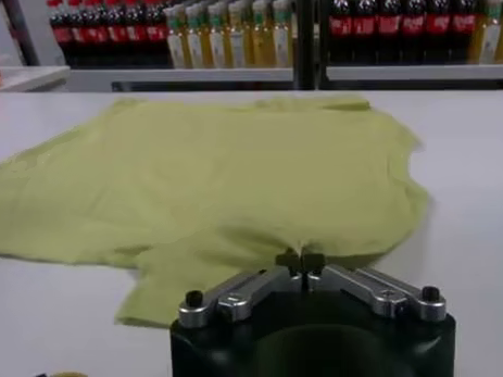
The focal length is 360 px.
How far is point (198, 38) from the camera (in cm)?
115.8
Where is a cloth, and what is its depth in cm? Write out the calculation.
Pixel: (177, 190)
Edge pixels: (13, 256), (403, 126)
Size in pixels = √((403 - 13)² + (256 - 126)²) = 411 px
Physical size ≈ 47.0 cm
Depth = focal length · physical size / size in pixels = 360 · 47.0 / 411 = 41.2 cm
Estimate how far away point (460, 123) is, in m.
0.514
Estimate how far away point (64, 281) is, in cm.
28.2
